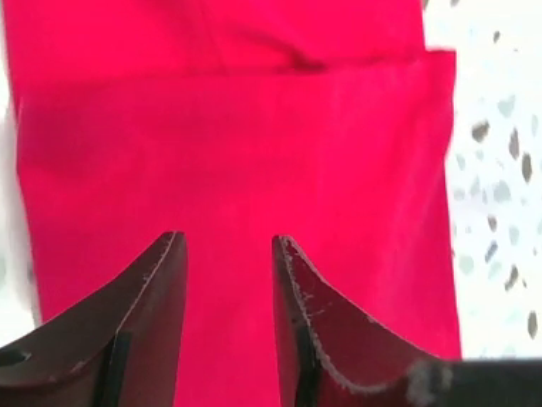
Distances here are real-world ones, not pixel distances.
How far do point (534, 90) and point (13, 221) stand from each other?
360mm

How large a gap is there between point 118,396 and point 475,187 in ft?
1.13

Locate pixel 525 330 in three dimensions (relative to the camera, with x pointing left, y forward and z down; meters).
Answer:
(-0.190, 0.426, 0.094)

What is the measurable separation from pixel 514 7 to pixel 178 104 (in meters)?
0.27

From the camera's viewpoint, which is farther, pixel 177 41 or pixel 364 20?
pixel 364 20

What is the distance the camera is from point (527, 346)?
0.43 m

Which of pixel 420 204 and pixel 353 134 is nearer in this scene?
pixel 353 134

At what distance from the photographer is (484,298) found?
0.40 meters

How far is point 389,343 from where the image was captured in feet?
0.26

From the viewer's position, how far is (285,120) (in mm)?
278

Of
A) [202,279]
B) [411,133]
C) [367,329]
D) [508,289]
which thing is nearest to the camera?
[367,329]

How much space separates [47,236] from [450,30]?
27.0 centimetres

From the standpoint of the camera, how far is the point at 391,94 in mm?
311

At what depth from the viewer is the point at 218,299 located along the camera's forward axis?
270 millimetres

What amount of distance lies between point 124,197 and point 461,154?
9.03 inches

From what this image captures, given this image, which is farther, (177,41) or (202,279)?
(202,279)

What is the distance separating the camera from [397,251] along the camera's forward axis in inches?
12.62

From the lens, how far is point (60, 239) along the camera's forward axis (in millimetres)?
230

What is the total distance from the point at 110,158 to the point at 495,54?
27.7cm

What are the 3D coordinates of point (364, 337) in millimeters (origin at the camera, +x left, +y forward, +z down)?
(-14, 83, 19)

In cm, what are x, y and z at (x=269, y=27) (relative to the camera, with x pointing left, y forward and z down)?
(0.1, 26.7, -8.6)

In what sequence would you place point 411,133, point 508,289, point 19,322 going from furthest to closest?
point 508,289 > point 411,133 > point 19,322

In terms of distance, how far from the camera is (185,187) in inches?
9.99
